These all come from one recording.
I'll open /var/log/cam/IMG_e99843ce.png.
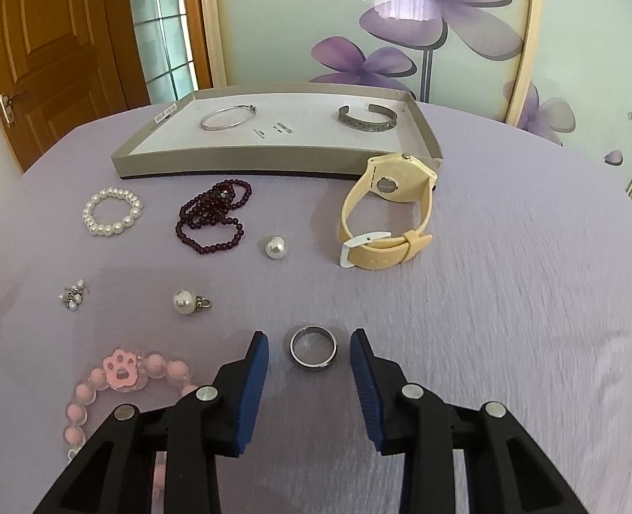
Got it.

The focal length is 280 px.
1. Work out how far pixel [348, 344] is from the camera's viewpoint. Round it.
about 13 centimetres
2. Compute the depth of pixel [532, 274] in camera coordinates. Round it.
about 15 centimetres
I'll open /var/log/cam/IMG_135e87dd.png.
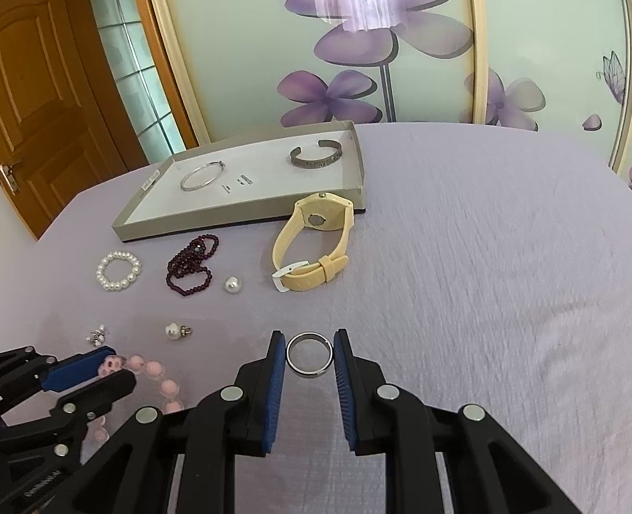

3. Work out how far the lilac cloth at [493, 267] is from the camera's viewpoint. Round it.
about 19 centimetres
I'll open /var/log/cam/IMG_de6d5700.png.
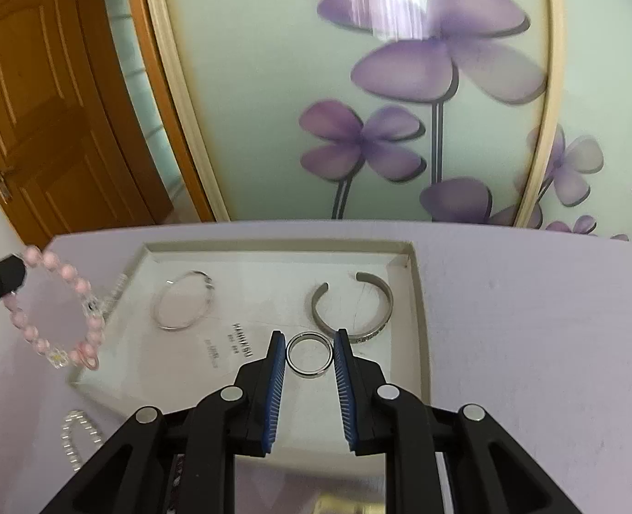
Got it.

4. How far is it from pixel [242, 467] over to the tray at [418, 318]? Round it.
about 17 centimetres
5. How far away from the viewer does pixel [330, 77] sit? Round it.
about 48 centimetres
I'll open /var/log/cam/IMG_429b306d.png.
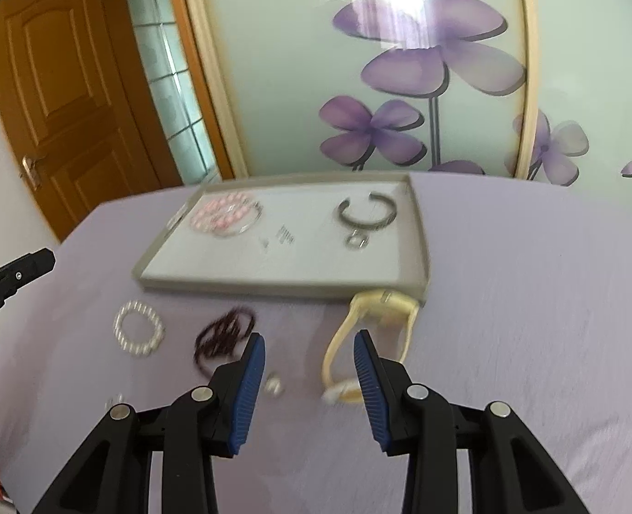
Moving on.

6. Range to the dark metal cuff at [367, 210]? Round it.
about 33 centimetres
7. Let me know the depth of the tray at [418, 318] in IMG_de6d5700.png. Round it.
about 20 centimetres
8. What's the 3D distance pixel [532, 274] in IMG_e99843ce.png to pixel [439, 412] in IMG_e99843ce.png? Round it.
about 15 centimetres
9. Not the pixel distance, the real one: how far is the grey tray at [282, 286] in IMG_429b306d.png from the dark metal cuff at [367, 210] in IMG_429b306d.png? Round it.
about 15 centimetres
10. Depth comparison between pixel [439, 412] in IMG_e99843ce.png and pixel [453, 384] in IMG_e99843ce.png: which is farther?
pixel [453, 384] in IMG_e99843ce.png
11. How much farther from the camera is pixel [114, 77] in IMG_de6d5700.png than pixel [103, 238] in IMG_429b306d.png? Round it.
71 centimetres
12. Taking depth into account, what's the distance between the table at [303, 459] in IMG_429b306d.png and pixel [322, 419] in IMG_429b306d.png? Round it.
about 3 centimetres
